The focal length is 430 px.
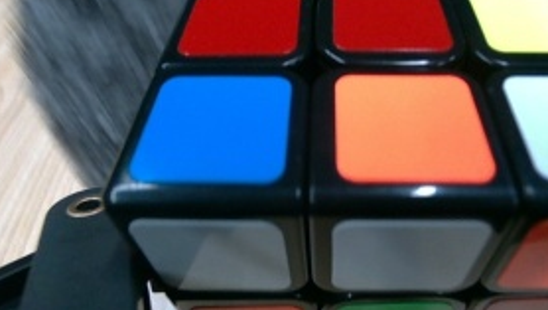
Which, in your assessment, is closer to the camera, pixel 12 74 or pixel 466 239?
pixel 466 239

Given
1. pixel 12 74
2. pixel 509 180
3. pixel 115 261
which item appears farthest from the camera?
pixel 12 74

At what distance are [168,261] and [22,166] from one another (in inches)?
8.13

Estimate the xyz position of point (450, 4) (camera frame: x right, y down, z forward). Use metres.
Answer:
(0.029, -0.025, 0.066)

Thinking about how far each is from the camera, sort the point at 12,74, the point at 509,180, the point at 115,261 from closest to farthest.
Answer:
1. the point at 509,180
2. the point at 115,261
3. the point at 12,74

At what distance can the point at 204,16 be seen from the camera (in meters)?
0.074

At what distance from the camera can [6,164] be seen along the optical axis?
0.786 feet

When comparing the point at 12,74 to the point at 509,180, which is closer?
the point at 509,180

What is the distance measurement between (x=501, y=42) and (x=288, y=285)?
0.049 m

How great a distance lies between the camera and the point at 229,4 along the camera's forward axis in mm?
75

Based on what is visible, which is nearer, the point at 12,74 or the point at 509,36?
the point at 509,36

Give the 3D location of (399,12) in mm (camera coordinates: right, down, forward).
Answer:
(20, -23, 67)

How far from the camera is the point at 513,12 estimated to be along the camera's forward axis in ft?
0.209

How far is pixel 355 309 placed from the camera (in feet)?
0.236

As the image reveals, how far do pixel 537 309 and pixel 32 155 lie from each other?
0.794 feet

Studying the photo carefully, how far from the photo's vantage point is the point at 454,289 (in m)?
0.064

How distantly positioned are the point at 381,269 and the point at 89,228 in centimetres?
4.8

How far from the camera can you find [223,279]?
66 mm

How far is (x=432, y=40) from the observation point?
62 millimetres

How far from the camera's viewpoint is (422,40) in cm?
6.2

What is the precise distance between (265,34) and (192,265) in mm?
36

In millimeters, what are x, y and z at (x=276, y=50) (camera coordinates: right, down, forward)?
(1, -16, 64)
